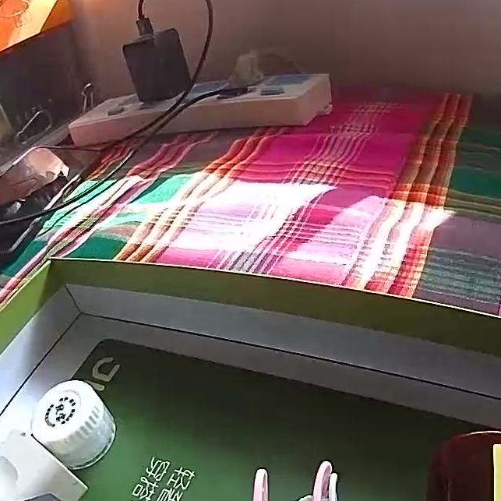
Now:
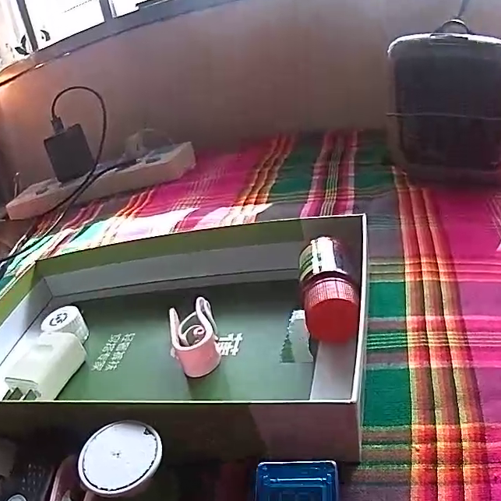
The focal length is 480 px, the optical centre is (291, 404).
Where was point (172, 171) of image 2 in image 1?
[298, 111]
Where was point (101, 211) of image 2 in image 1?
[188, 155]
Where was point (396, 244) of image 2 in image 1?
out of view
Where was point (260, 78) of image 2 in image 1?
[435, 9]
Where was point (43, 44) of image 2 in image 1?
out of view
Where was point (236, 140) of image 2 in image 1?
[389, 83]
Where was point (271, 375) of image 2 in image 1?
out of view
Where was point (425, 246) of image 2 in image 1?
out of view
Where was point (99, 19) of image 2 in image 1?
out of view
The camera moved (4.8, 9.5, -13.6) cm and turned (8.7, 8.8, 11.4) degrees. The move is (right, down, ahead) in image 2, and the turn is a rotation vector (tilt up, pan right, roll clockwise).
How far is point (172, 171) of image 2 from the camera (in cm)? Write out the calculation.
Match in image 1: (298, 111)
Lens distortion: too large to triangulate
Depth ≈ 48.1 cm
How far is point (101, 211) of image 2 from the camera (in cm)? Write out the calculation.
Match in image 1: (188, 155)
Lens distortion: too large to triangulate
Depth ≈ 46.0 cm
